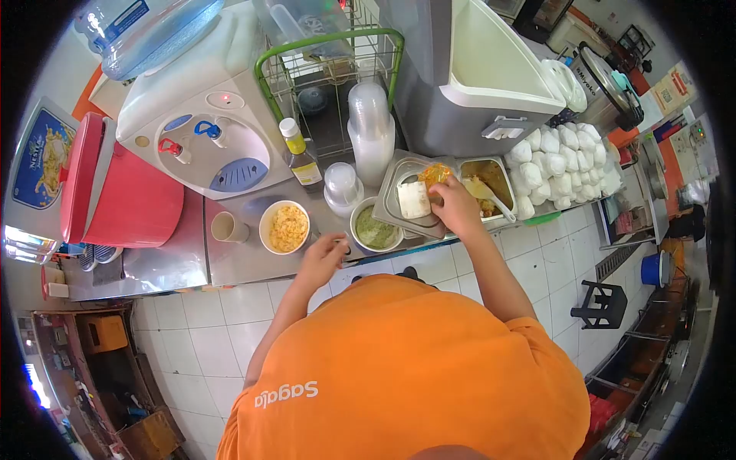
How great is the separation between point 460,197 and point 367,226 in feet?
0.768

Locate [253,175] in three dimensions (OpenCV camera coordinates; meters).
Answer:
(-0.279, -0.150, 0.531)

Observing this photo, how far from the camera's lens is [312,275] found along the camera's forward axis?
1.305ft

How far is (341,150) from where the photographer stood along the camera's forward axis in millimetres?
603

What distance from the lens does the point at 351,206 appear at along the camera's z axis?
0.552m

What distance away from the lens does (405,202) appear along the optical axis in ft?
1.652

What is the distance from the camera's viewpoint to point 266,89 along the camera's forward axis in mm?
312

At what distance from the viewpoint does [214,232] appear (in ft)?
1.714

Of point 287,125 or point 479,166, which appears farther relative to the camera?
point 479,166

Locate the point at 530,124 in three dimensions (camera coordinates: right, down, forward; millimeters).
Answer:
(357, -239, 375)

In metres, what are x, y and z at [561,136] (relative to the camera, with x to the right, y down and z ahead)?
(0.698, -0.353, 0.564)

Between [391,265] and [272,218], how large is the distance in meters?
0.979

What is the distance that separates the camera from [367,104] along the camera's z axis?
343mm

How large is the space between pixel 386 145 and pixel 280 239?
0.341 m

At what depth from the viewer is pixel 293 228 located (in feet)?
1.875

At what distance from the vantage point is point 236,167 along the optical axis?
52.7 centimetres

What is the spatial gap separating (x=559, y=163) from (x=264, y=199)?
89.0cm

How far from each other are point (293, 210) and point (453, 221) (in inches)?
14.95

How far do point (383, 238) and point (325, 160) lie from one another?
0.875 feet
